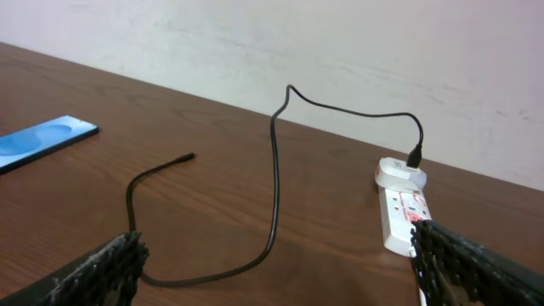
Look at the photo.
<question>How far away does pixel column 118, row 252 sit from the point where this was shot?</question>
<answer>7.9 cm.</answer>
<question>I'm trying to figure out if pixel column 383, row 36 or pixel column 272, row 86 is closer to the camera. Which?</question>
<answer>Pixel column 383, row 36.</answer>
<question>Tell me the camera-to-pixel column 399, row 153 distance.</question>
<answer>59.7 cm.</answer>
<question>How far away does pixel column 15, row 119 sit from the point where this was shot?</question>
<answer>44.3 cm.</answer>
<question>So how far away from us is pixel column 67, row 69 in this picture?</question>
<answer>67.3 cm.</answer>
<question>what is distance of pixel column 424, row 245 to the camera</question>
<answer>8.6 cm.</answer>
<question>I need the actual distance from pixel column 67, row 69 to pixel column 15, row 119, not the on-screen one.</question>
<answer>28.9 cm.</answer>
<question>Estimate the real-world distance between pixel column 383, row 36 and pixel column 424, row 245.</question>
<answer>52.6 cm.</answer>
